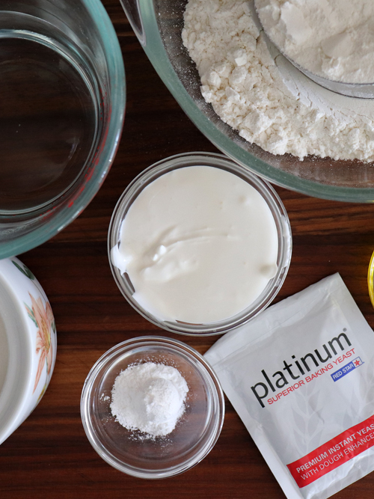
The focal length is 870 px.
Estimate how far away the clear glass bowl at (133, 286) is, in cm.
39.7
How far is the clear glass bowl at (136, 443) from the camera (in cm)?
40.9
